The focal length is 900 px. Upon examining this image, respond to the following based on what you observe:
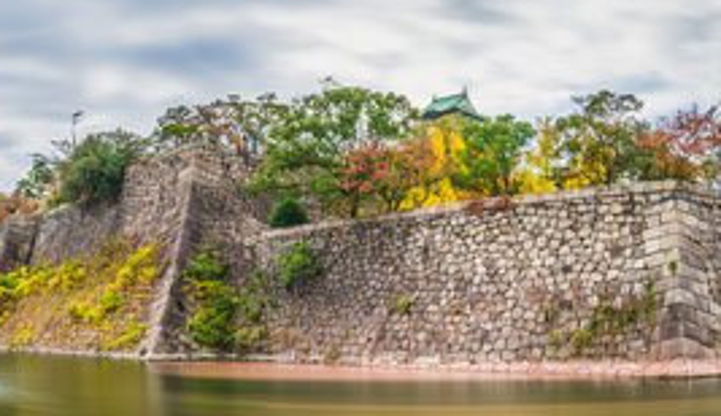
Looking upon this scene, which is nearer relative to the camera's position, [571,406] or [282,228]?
[571,406]

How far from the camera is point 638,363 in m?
17.0

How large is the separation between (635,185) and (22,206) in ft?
120

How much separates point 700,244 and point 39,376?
1610cm

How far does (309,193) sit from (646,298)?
14.6 m

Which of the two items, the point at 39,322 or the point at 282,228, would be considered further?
the point at 39,322

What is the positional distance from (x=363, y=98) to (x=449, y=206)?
730 centimetres

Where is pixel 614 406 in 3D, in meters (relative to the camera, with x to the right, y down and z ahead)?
(3.75, 2.95, 12.75)

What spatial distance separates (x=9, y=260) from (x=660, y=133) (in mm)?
32357

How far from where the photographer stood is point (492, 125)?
24.4m

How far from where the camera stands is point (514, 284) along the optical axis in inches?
795

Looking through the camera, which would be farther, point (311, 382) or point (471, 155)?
point (471, 155)

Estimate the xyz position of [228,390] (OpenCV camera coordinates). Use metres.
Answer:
(-2.49, 3.56, 17.99)

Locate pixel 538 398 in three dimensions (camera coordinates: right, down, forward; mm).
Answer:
(2871, 3086, 14143)

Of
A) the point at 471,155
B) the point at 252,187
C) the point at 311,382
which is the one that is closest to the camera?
the point at 311,382

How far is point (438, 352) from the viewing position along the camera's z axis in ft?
69.6

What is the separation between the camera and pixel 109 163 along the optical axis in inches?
1495

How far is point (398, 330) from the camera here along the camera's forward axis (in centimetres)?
2273

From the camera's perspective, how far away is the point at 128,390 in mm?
18829

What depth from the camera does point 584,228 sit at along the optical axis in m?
19.3

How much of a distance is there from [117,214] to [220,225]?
643 centimetres

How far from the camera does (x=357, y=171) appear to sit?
26.4 m

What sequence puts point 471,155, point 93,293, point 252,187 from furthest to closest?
point 93,293
point 252,187
point 471,155
